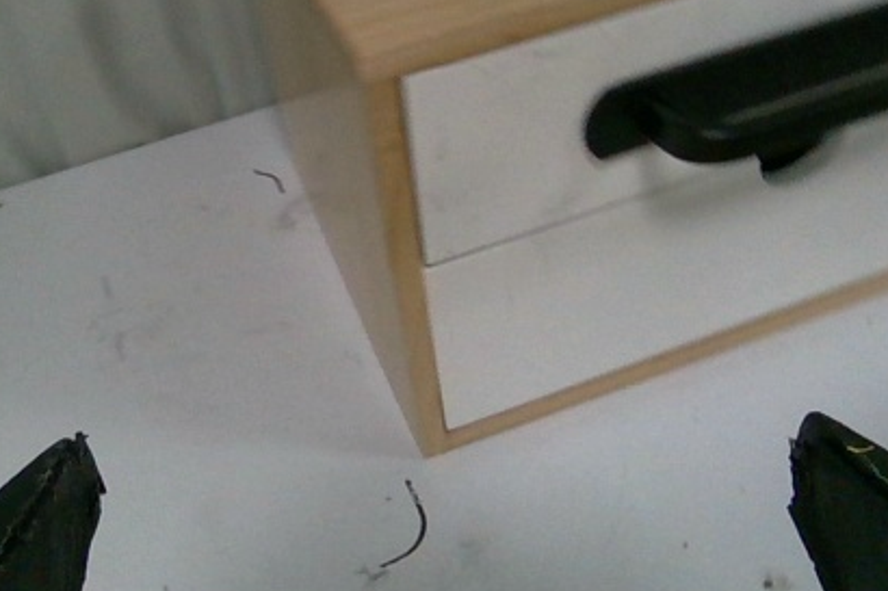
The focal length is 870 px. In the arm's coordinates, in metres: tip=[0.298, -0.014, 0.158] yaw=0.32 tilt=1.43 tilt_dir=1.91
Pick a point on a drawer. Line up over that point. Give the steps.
Drawer: pixel (505, 169)
Where the gripper would land: below the image
Gap right in the image: about 0.035 m
Gap up in the image: about 0.177 m
Image right, in the arm's axes = (cos(yaw), sin(yaw)) = (cos(0.32), sin(0.32)) = (0.949, 0.315)
Image up, in the arm's axes = (-sin(yaw), cos(yaw)) = (-0.315, 0.949)
Move = gap right * image right + gap up * image up = 0.035 * (0.949, 0.315) + 0.177 * (-0.315, 0.949) = (-0.023, 0.179) m
Goal = tip + move = (0.298, -0.014) + (-0.023, 0.179) = (0.275, 0.165) m
Distance to move = sqrt((-0.023)^2 + 0.179^2) = 0.180 m
Lined up before moving (within 0.02 m)? 0.180 >= 0.02, so no
